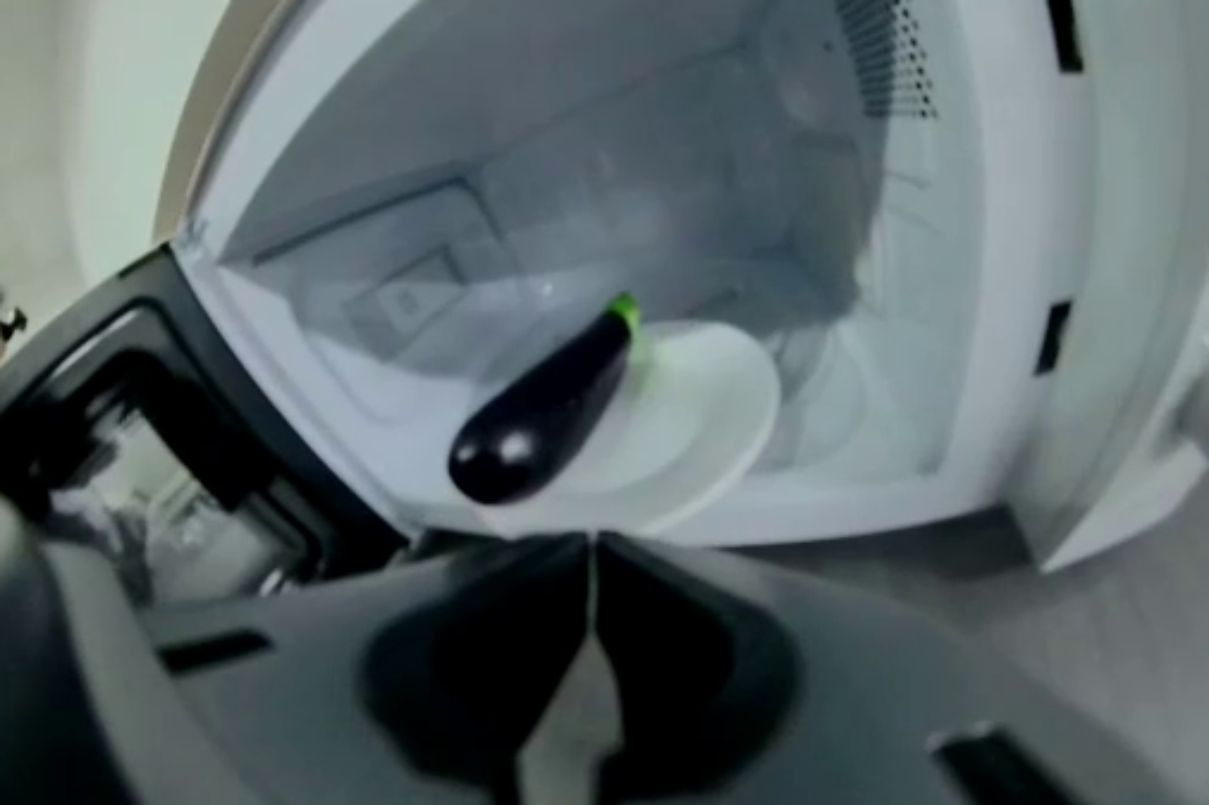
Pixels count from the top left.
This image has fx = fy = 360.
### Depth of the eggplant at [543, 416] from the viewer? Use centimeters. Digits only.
14.4

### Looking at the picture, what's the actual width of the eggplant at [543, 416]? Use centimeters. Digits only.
3.8

